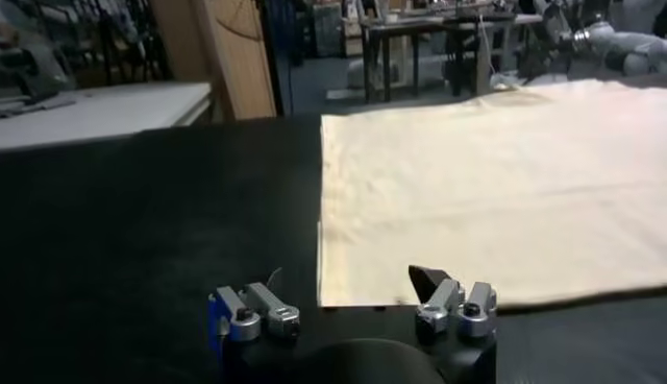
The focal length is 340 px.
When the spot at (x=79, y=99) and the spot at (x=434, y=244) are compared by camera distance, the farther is the spot at (x=79, y=99).
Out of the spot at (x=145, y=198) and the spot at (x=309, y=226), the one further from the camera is the spot at (x=145, y=198).
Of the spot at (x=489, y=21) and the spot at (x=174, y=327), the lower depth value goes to the spot at (x=174, y=327).
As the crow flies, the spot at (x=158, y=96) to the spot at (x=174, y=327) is 861 mm.
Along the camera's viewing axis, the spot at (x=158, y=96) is 931 mm out.
